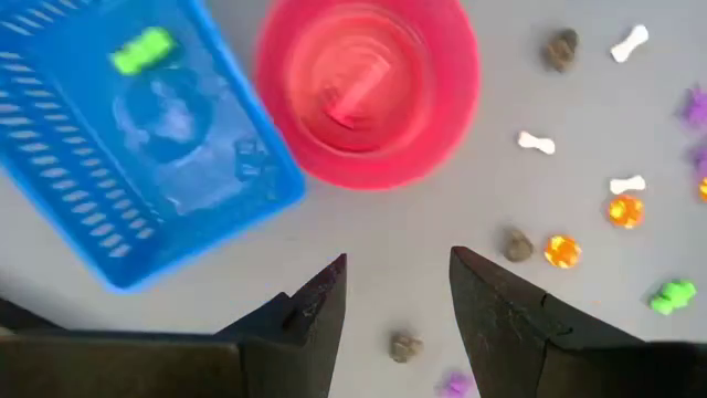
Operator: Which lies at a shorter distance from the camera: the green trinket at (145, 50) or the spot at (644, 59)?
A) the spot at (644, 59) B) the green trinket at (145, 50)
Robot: B)
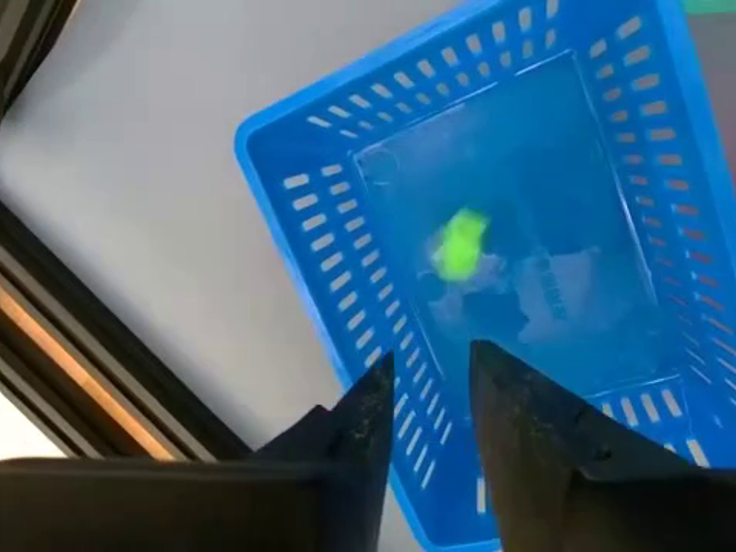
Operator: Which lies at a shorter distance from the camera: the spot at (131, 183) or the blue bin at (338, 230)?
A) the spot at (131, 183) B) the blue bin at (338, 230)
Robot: B)
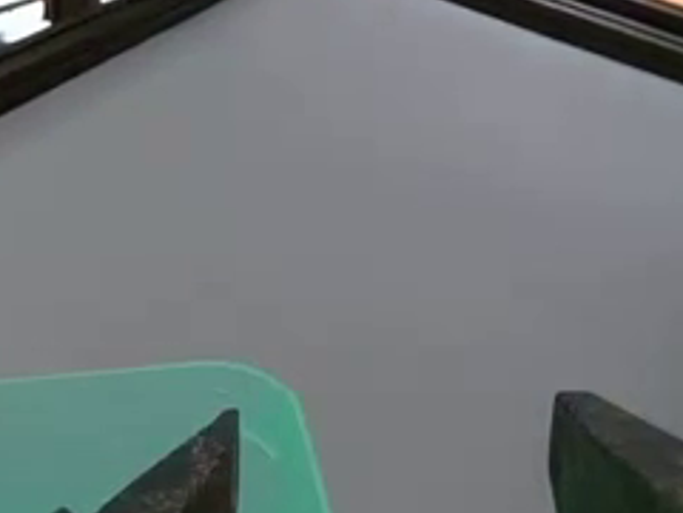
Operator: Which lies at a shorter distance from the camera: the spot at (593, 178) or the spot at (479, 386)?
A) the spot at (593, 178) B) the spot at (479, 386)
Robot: B)
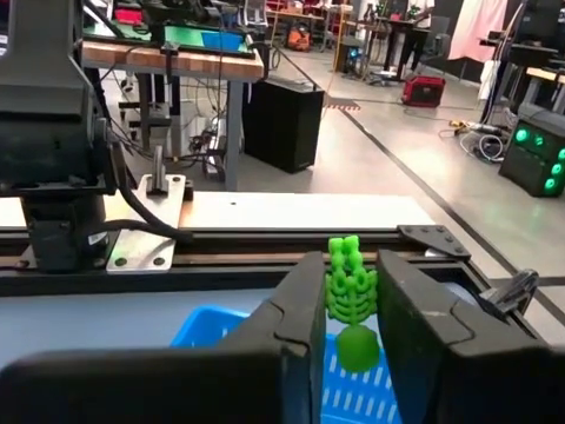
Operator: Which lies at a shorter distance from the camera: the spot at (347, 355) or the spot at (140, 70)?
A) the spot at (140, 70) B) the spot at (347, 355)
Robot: B)
